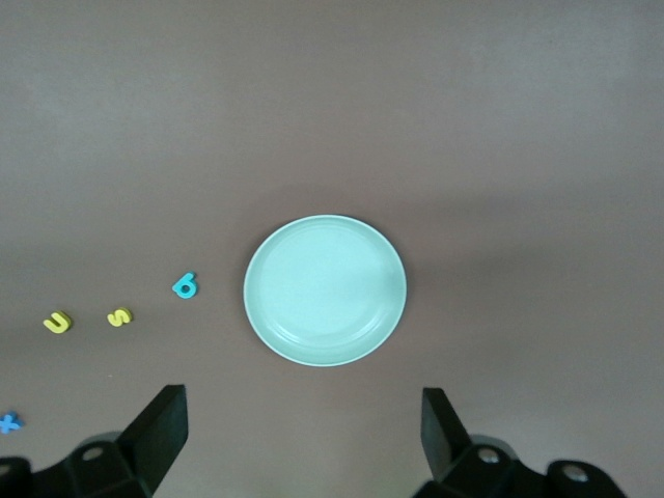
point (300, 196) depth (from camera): 18.9 inches
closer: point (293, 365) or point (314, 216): point (314, 216)
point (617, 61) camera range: 18.2 inches
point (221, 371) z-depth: 21.0 inches
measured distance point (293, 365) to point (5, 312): 14.3 inches
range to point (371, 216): 19.4 inches
